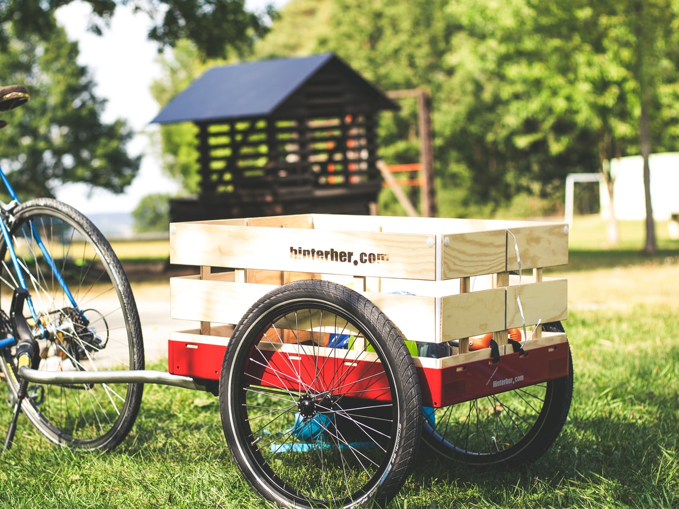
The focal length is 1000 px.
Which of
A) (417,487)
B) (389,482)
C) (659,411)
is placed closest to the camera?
(389,482)

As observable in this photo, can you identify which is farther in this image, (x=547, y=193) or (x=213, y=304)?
(x=547, y=193)

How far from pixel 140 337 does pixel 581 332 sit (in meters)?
4.40

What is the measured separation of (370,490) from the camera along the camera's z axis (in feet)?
10.5

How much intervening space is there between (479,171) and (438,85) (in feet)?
13.9

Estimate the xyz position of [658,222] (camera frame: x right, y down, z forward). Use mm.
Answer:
(10996, -1068, 35719)

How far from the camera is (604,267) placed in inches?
631

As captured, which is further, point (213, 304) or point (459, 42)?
point (459, 42)

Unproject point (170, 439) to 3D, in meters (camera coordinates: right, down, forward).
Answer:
(-0.74, 0.81, 4.33)

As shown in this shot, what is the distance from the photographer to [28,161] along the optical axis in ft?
165

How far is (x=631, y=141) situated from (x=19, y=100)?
2867cm

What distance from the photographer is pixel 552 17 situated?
19692 millimetres

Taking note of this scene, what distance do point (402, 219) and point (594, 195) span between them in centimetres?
4043

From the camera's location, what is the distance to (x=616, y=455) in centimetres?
405

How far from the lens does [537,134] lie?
101ft

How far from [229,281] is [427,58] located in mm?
42362

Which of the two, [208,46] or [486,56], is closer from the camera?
[208,46]

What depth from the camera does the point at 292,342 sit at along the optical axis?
12.8ft

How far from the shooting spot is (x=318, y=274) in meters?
3.50

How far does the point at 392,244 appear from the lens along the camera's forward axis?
128 inches

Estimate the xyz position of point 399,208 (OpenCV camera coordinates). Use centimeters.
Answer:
(244, -186, 4122)

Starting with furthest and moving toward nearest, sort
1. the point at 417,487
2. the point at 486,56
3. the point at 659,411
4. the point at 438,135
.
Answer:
the point at 438,135 > the point at 486,56 > the point at 659,411 > the point at 417,487

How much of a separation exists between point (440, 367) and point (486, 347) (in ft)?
1.32
